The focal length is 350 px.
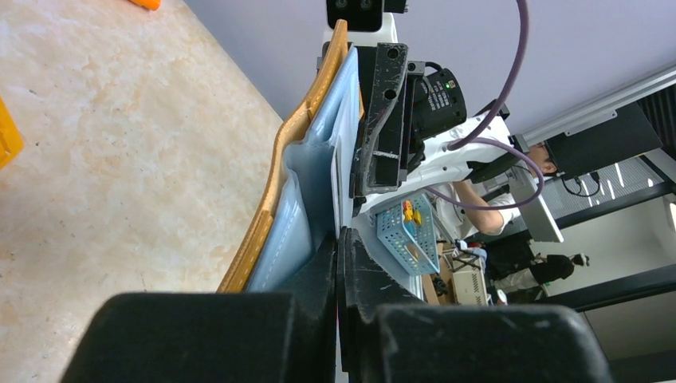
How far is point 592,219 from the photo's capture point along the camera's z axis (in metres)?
4.191

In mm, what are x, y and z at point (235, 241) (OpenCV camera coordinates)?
(-155, 71, 494)

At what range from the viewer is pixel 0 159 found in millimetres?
274

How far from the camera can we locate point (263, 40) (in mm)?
713

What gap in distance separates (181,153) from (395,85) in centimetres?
36.1

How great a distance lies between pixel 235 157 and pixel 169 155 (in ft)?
0.413

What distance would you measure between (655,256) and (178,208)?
201.54 inches

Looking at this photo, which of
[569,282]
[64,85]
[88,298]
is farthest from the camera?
[569,282]

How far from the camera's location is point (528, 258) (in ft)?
13.525

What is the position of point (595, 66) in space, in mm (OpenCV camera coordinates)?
(506, -250, 683)

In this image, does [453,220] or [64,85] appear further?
[453,220]

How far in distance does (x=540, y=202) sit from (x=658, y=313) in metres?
4.138

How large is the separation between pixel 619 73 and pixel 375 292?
2.812 ft

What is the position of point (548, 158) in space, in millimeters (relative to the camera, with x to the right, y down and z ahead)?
(529, -86, 886)

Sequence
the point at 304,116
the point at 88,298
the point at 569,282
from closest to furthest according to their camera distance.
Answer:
the point at 304,116
the point at 88,298
the point at 569,282

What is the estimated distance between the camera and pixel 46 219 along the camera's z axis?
31.0cm

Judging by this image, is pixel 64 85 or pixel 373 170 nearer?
pixel 373 170

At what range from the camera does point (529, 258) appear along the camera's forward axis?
13.513 ft

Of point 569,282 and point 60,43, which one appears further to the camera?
point 569,282

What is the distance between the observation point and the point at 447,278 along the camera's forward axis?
309.3 centimetres

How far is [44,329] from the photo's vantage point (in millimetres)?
278

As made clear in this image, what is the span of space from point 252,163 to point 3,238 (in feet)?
1.165

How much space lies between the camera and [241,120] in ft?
2.060
